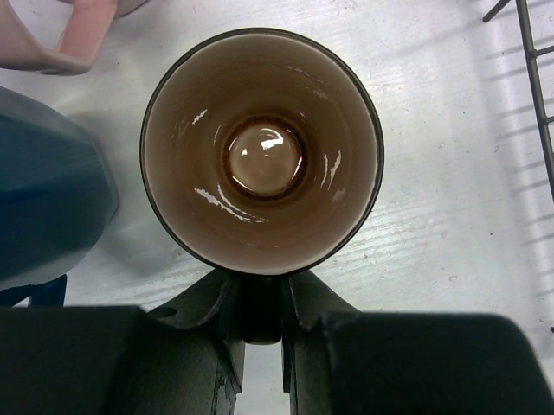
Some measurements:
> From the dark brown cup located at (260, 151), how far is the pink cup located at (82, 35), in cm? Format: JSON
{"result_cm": 7.5}
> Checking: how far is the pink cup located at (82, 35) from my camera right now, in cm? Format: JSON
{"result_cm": 11.0}
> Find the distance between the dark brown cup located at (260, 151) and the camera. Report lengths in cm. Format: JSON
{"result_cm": 14.8}
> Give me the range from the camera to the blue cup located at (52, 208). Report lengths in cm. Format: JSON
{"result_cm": 10.0}
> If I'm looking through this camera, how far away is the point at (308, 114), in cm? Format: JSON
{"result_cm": 12.4}
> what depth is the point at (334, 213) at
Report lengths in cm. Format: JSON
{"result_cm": 10.7}
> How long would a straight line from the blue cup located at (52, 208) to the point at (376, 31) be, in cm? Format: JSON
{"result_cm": 15.9}
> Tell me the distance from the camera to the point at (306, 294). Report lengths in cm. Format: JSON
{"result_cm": 8.8}
